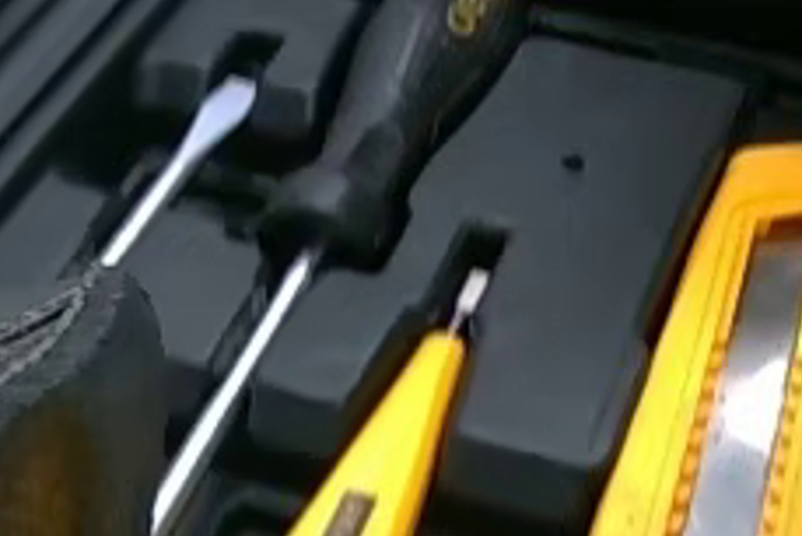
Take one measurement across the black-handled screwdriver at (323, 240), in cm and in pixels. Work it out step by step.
Physical size ≈ 1.6 cm
Opposite edges: (271, 207), (363, 265)
Size in the image = √((363 - 271)² + (265 - 207)²) = 109 px
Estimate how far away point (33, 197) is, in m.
0.213
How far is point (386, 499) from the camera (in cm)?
18.3
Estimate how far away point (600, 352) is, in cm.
19.8
